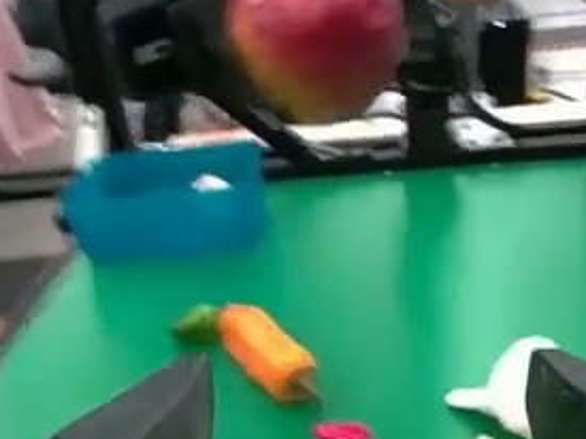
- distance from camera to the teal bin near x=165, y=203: 65.3 centimetres
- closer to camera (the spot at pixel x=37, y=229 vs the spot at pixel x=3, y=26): The spot at pixel x=37, y=229
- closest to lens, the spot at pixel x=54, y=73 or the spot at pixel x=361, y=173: The spot at pixel x=361, y=173
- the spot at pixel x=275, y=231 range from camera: 69.4 centimetres
